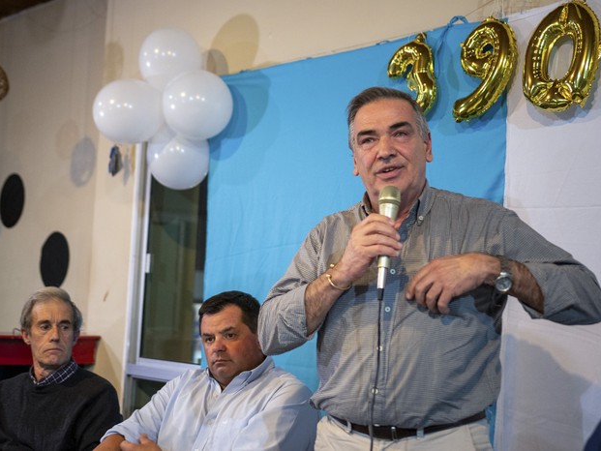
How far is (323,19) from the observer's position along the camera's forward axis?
3.66 meters

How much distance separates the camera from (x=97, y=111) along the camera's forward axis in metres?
3.73

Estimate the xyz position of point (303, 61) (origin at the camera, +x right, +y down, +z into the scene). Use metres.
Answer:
(0.01, -0.85, 3.57)

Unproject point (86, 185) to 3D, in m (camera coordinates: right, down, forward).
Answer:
(-1.66, -0.31, 5.33)

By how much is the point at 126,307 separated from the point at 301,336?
9.63 feet

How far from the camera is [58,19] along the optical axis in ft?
19.3

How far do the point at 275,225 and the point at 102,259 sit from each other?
1653 millimetres

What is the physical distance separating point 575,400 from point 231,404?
1279 mm

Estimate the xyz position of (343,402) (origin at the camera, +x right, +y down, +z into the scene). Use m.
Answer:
(0.11, 0.44, 1.72)

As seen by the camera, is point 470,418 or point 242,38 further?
point 242,38

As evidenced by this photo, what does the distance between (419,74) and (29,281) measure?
4.07m

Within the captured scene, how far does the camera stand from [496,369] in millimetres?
1713

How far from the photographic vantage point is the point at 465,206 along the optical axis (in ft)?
6.01

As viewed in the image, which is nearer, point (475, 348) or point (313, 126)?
point (475, 348)

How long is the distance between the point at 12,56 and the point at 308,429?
16.8ft

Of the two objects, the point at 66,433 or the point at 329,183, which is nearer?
the point at 66,433

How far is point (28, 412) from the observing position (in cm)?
293

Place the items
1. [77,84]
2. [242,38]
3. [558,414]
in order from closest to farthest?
[558,414]
[242,38]
[77,84]

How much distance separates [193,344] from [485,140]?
7.48 ft

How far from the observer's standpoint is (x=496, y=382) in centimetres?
169

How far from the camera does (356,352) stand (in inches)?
68.0

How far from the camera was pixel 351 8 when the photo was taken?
3553 millimetres

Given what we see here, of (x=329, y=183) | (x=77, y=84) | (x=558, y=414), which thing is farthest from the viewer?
(x=77, y=84)
